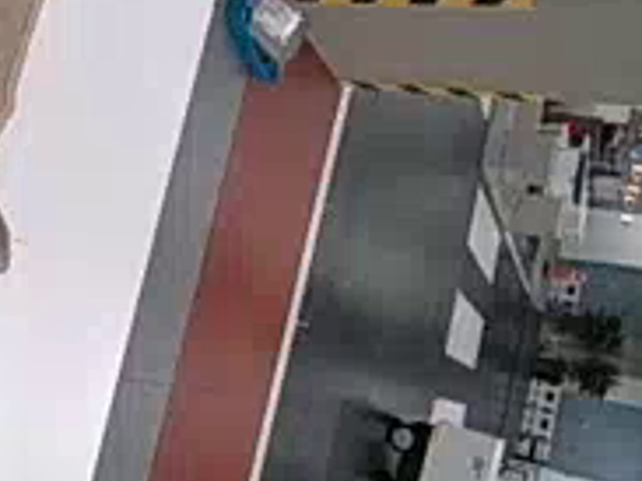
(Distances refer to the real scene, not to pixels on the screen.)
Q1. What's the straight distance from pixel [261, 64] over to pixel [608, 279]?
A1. Looks like 532.1 inches.

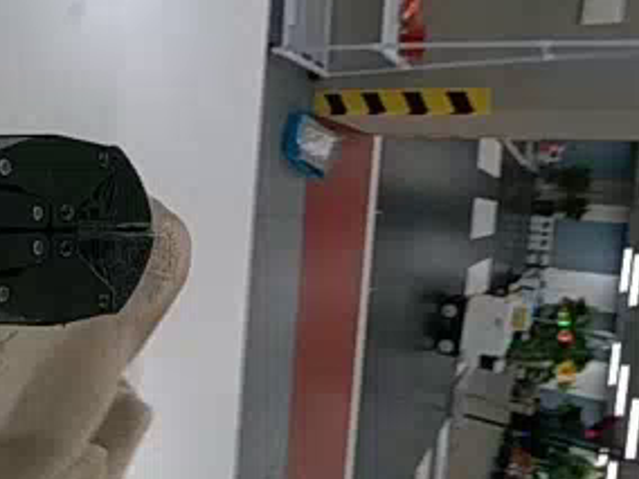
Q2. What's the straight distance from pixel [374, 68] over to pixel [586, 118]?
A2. Looks like 35.0 inches.

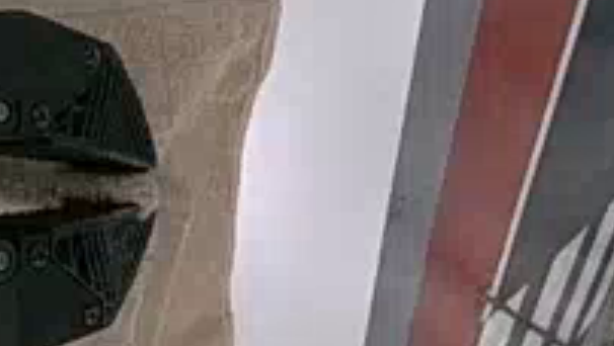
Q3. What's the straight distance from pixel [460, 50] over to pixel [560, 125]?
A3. Looks like 56.5 inches.

